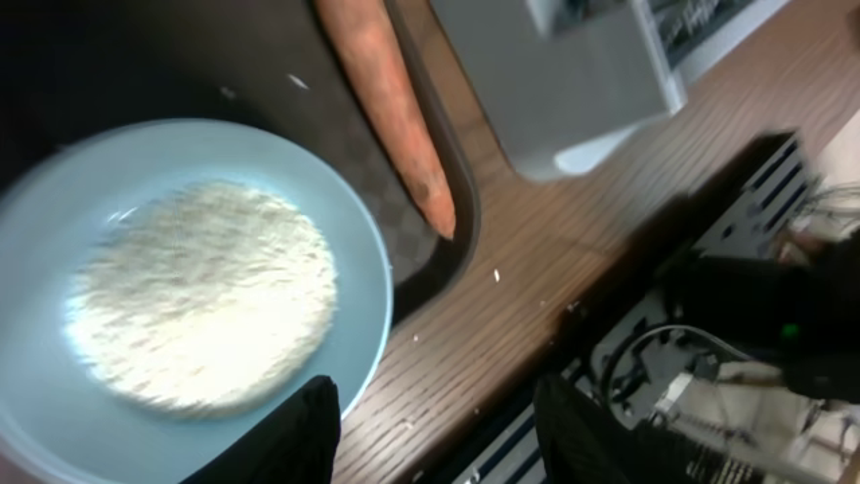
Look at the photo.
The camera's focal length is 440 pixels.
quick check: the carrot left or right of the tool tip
Left
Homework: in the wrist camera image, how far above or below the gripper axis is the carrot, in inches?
Up by 3.0 inches
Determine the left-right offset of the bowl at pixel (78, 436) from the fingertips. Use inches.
Left by 4.6 inches
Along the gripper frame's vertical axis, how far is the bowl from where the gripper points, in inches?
Down by 1.9 inches
